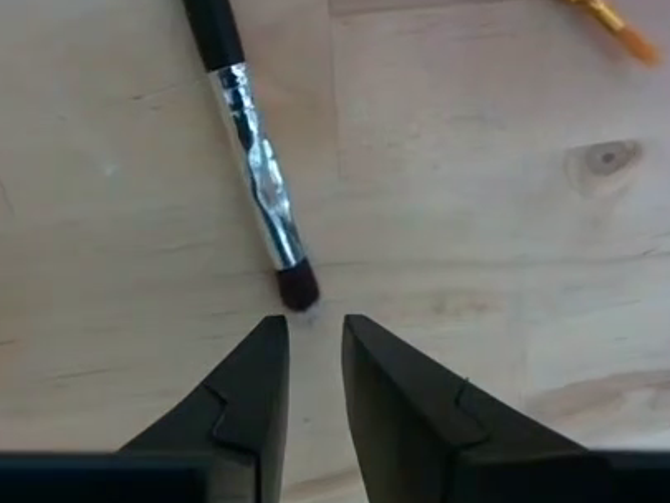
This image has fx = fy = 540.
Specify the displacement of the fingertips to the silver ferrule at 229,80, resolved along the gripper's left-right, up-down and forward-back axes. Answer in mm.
left: 17 millimeters, up: 50 millimeters and forward: 5 millimeters
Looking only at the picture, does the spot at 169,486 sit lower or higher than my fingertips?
lower
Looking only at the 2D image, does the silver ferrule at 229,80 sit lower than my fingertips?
no
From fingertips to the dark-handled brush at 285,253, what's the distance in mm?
18 millimeters
